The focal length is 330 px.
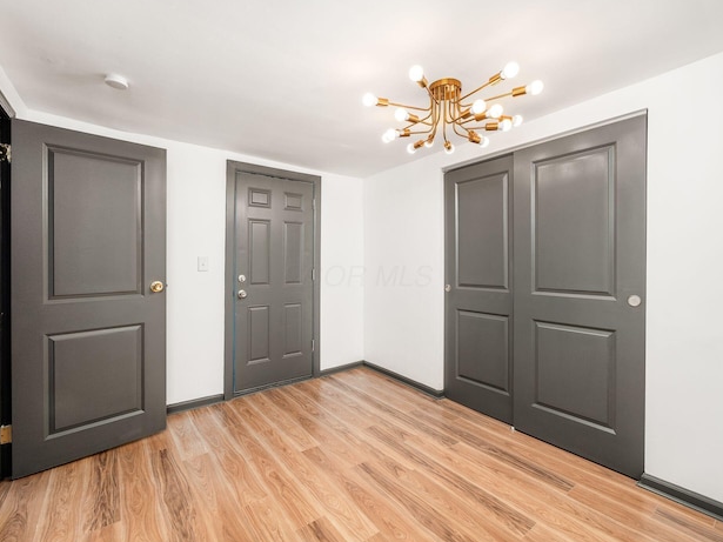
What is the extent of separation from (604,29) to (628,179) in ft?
2.81

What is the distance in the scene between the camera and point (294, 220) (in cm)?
344

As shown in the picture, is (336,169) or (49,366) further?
(336,169)

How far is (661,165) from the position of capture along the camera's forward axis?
1.86m

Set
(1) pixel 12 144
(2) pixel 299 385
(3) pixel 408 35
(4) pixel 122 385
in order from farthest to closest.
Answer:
(2) pixel 299 385 > (4) pixel 122 385 > (1) pixel 12 144 > (3) pixel 408 35

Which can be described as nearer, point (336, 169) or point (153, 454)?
point (153, 454)

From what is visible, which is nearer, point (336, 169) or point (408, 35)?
point (408, 35)

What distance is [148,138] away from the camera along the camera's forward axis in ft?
8.78

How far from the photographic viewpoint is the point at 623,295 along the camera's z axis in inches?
78.6

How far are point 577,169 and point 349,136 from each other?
1.65 meters

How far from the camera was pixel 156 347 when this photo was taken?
2366 millimetres

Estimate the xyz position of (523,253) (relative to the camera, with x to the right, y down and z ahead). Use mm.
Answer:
(1191, -127, 2459)

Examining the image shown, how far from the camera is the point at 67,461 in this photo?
2021 mm

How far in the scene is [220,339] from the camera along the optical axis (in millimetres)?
3018

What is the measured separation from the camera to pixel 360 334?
13.2 feet

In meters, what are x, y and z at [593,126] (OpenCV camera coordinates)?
(1.46, -0.91, 2.12)

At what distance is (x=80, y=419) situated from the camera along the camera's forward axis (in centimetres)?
207

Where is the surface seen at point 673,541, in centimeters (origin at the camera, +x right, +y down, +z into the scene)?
(141, 122, 150)

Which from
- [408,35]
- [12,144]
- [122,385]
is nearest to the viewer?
[408,35]

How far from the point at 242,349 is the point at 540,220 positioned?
274cm

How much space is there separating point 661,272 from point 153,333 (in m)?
3.21

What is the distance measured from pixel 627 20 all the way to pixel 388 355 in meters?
3.12

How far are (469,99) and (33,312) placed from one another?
2943mm
